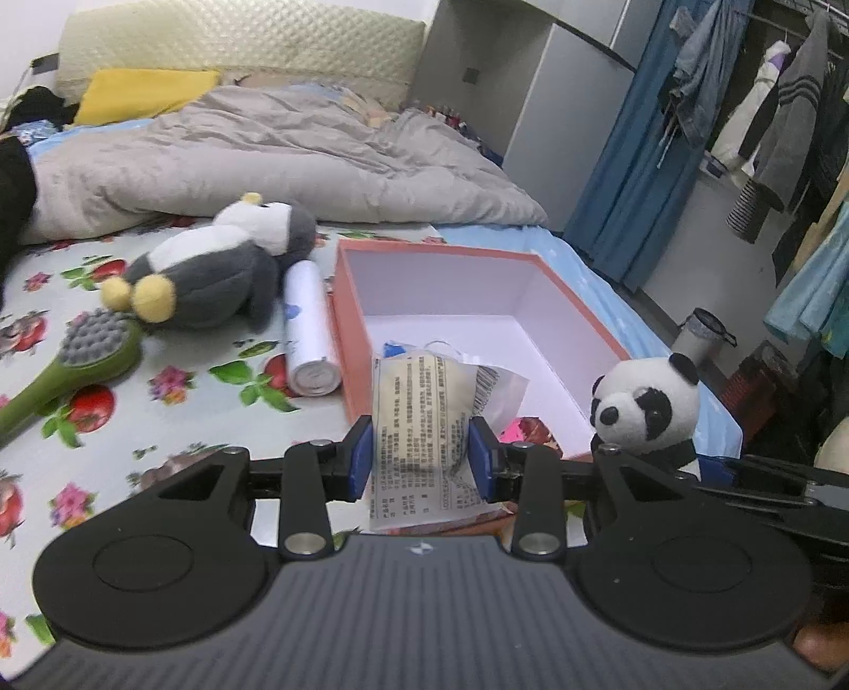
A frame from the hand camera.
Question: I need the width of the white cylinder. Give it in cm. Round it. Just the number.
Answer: 5

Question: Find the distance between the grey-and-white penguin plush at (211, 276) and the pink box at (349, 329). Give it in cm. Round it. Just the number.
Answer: 16

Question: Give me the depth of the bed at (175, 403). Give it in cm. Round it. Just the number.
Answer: 37

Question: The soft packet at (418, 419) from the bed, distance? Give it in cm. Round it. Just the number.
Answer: 35

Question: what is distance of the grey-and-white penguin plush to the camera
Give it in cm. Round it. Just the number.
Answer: 38

